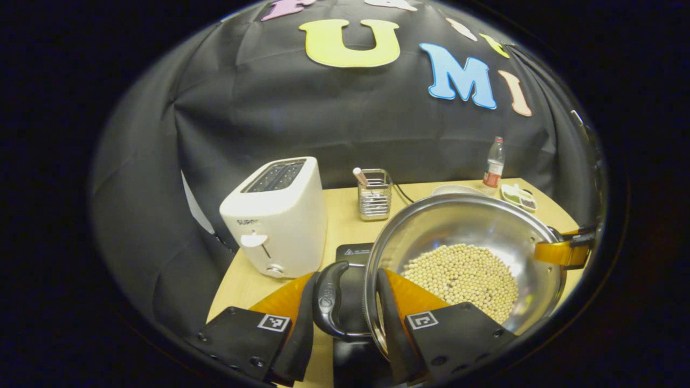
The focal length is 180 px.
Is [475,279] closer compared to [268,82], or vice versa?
[475,279]

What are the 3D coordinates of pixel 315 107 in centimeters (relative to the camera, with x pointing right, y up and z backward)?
(-8.9, 30.2, -44.2)

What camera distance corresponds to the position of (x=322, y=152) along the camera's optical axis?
1.708ft

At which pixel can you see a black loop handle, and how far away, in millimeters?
(326, 299), 102 millimeters

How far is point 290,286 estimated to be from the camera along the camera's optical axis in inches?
4.41

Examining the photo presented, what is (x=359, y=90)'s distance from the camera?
0.429 metres

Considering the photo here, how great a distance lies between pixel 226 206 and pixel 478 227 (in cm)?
36.1

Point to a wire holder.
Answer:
(374, 194)

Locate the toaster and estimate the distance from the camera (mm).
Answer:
(277,215), 183 mm

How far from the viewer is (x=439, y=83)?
0.418 m

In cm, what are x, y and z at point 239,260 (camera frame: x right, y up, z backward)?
(-22.8, -15.5, -29.7)

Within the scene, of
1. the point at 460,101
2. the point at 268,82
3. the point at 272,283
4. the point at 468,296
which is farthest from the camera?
the point at 460,101

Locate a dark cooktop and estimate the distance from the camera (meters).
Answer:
[353,252], 0.253 meters

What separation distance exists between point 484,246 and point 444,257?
0.082 meters

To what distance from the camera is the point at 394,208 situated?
0.461 m

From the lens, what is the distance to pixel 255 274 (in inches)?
10.52

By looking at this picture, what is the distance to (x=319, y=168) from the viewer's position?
1.798ft

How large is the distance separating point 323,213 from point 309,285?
0.839 feet

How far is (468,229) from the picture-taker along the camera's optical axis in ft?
0.687

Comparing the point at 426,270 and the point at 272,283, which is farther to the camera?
the point at 272,283

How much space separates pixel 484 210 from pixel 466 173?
1.716 feet
